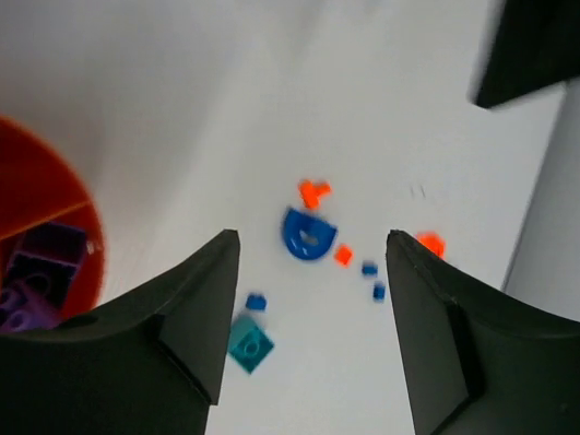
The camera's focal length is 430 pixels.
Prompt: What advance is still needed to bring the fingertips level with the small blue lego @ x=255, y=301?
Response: 78 millimetres

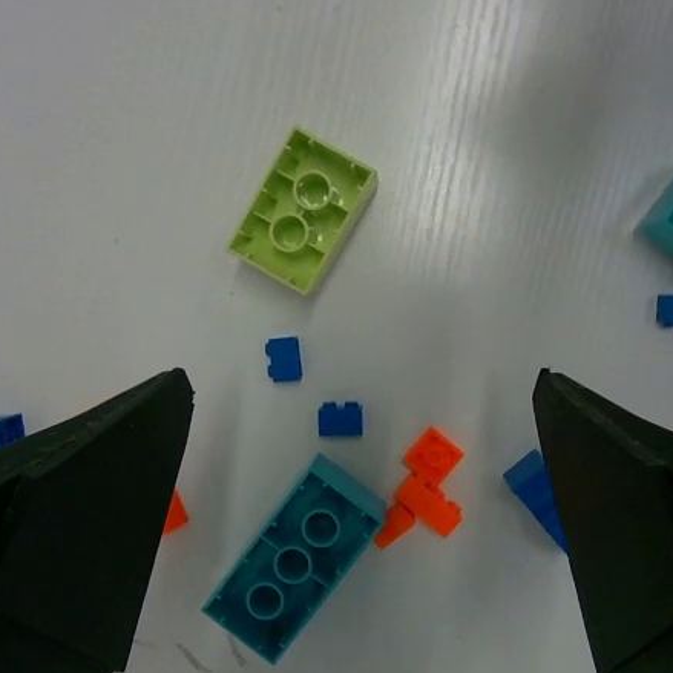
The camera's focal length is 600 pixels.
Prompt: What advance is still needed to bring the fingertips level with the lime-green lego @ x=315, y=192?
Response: 83 millimetres

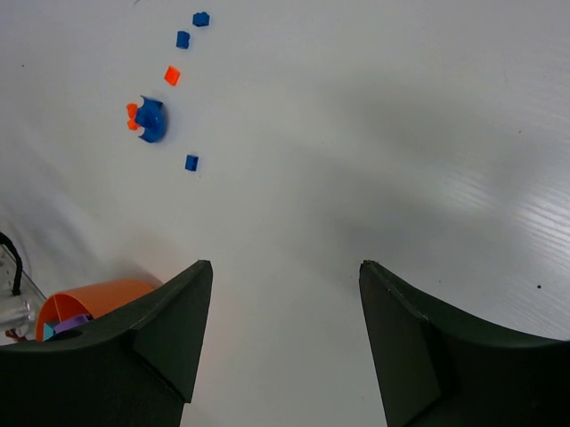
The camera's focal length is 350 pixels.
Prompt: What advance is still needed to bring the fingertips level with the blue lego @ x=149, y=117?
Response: 255 millimetres

